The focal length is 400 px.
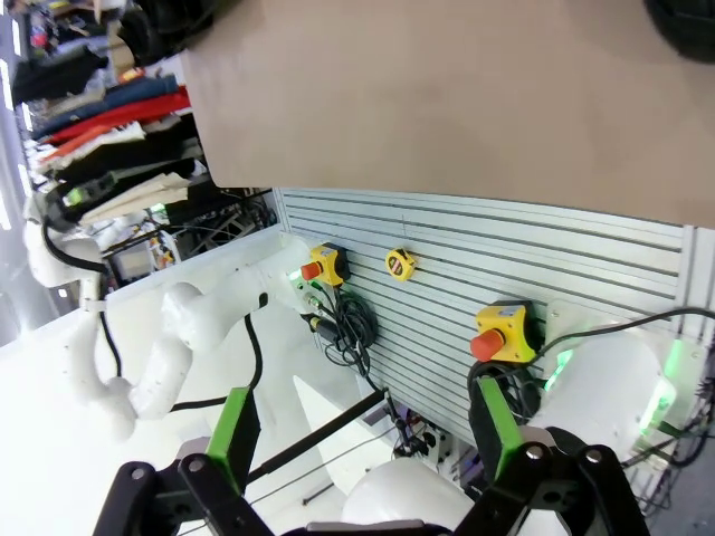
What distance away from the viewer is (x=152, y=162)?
5.454ft

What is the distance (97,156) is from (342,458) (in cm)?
161.7

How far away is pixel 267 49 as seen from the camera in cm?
59.3

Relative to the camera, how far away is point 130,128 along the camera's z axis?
5.077ft

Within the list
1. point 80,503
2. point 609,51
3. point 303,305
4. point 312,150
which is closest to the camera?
point 609,51

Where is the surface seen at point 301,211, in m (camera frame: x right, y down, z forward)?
(-0.147, -0.169, 1.036)

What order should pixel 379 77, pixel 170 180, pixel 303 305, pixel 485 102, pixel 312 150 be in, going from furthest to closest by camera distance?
pixel 170 180
pixel 303 305
pixel 312 150
pixel 379 77
pixel 485 102

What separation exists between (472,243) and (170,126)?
5.443ft

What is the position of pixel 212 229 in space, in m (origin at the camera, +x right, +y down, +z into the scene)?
(-1.342, -0.437, 3.579)

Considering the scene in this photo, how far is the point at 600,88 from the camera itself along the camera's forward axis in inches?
10.09

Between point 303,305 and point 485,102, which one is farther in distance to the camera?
point 303,305

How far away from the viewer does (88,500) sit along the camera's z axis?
4.089 feet

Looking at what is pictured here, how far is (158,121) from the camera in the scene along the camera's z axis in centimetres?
165.4

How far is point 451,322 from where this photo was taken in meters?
0.739

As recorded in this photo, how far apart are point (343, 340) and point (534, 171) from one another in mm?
789

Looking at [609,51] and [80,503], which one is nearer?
[609,51]

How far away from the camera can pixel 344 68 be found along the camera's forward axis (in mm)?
478

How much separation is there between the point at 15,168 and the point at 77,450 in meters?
4.616

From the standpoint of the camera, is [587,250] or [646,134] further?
[587,250]

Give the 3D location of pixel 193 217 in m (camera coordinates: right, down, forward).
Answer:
(-1.265, -0.458, 2.935)

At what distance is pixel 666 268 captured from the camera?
0.377 m

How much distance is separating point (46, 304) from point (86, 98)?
14.983ft

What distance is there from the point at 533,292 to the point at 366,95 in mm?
360
